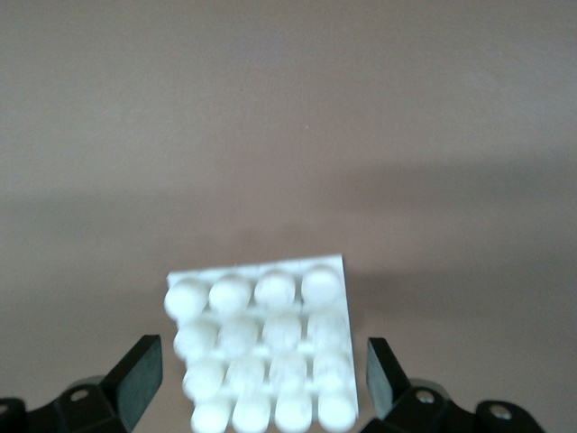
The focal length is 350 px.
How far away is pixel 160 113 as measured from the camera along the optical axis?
234 millimetres

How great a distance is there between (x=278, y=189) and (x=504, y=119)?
0.494 feet

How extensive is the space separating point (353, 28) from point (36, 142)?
23.1cm

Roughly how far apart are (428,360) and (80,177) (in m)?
0.284

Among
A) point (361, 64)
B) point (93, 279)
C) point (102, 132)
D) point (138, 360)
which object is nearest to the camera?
point (138, 360)

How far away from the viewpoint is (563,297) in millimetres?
236

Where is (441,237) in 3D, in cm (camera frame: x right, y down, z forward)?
(10.2, 1.3, 23.5)

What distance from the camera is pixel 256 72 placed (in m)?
0.224

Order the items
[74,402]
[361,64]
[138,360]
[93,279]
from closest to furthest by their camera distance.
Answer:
[74,402] → [138,360] → [361,64] → [93,279]

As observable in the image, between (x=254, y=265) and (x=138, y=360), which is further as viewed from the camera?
(x=254, y=265)

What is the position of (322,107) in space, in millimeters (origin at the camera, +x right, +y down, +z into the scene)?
(20, -71, 225)

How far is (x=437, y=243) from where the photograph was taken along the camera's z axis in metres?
0.236

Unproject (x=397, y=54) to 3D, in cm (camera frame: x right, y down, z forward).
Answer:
(6.6, -10.1, 21.5)

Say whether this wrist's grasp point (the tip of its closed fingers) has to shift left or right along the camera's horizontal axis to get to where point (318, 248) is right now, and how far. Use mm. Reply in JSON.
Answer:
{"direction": "right", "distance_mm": 30}

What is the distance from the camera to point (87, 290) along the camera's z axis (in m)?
0.265

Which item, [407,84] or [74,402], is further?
[407,84]

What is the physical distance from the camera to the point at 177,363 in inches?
10.76

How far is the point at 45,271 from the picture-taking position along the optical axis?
0.869 feet

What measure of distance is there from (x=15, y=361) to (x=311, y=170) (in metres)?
0.286

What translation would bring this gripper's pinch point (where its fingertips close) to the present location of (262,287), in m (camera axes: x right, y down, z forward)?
(-0.008, -0.014, 0.066)

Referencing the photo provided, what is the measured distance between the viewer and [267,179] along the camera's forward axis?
0.237m

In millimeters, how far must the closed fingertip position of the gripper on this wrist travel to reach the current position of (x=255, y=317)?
93

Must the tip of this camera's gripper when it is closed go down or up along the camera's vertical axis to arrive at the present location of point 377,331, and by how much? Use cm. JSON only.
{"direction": "down", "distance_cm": 2.3}

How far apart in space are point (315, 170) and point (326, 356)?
0.433ft

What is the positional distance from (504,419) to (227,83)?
0.218 m

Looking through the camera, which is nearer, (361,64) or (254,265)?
(361,64)

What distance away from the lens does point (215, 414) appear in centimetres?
26.1
